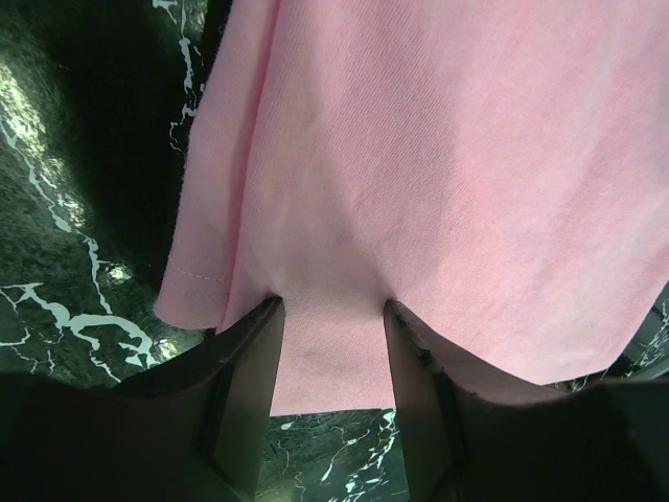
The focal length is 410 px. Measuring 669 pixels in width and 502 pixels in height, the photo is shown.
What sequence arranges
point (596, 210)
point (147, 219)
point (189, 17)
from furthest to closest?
1. point (596, 210)
2. point (147, 219)
3. point (189, 17)

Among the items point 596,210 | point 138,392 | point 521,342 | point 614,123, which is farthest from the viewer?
point 521,342

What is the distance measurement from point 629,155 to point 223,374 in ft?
0.55

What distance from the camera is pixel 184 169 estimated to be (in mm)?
115

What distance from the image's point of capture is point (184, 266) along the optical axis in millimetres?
125

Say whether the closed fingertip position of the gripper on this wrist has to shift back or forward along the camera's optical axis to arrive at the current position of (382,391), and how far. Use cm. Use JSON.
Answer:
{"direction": "forward", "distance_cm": 4.0}

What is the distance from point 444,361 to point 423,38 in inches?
3.27

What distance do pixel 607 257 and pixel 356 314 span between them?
123 millimetres

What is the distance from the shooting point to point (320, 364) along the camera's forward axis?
0.17m

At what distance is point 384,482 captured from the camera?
303mm

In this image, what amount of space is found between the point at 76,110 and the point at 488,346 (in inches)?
7.24

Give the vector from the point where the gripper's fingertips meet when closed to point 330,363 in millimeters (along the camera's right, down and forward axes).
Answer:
(0, 25, 17)

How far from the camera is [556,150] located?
144mm

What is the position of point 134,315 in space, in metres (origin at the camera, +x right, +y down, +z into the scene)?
(-0.067, 0.020, 0.134)

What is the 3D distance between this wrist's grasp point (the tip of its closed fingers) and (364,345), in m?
0.03

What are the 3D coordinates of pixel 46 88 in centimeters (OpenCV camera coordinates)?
(-6.5, -3.8, 9.1)

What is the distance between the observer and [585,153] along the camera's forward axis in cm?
14.9

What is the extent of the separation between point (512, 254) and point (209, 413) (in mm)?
137

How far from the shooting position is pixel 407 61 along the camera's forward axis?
0.361 ft

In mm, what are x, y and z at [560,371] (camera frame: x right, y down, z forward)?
(128, 66, 229)

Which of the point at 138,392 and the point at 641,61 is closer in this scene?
the point at 138,392

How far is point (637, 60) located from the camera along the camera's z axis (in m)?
0.13

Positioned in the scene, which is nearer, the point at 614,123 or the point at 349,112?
the point at 349,112

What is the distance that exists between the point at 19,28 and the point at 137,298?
77 mm

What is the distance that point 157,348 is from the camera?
5.71 inches

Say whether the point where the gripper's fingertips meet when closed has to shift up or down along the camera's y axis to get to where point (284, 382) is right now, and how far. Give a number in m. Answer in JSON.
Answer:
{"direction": "down", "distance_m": 0.032}

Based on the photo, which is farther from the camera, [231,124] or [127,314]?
[127,314]
